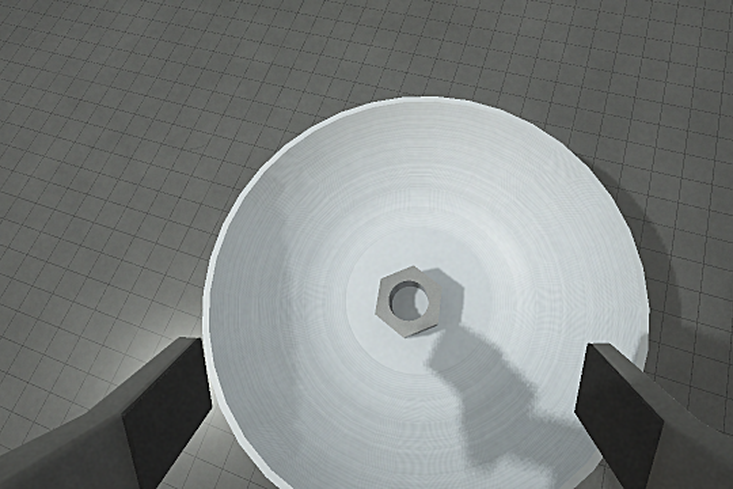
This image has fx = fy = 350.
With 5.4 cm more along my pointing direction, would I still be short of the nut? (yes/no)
Yes.
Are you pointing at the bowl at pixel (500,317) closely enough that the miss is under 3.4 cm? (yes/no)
No.
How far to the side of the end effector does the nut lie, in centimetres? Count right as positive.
0.6
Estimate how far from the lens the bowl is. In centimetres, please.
19.0
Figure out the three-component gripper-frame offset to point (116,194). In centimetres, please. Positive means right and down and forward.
-18.8, -2.9, 15.2
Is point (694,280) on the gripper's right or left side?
right
